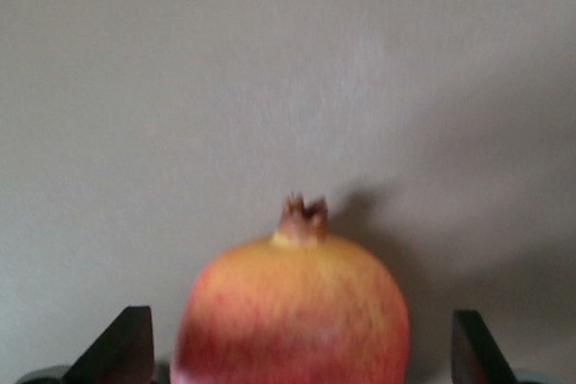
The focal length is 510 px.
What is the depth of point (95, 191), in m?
0.229
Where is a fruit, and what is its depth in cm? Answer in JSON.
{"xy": [293, 337], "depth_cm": 13.5}
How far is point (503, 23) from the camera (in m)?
0.176
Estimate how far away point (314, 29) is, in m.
0.195
